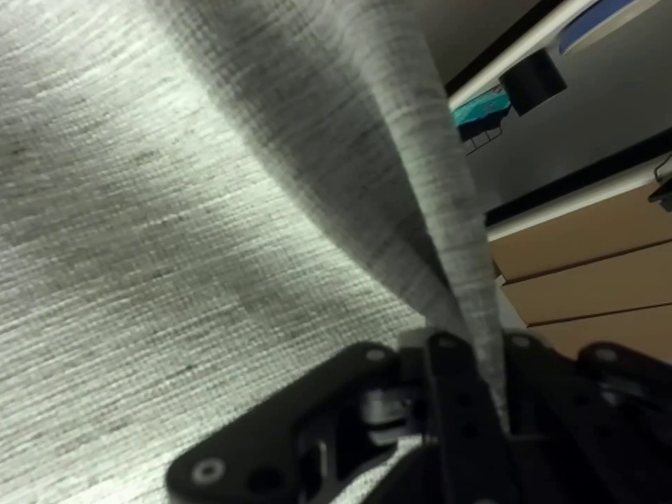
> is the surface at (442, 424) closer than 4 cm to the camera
no
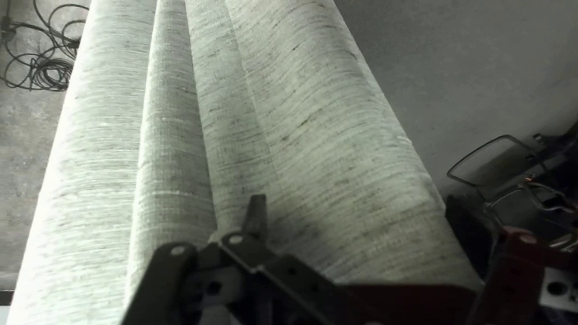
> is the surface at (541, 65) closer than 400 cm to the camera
yes
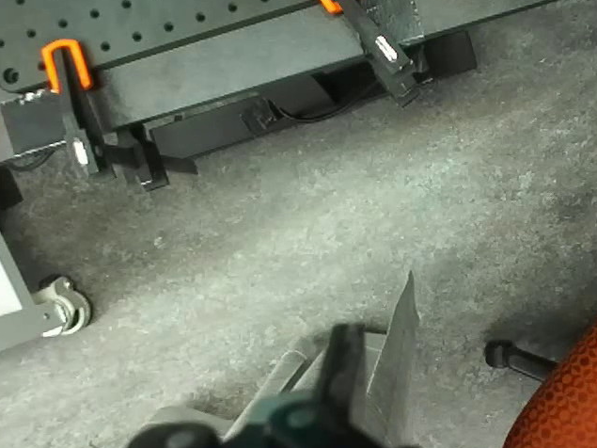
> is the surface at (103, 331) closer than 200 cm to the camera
yes
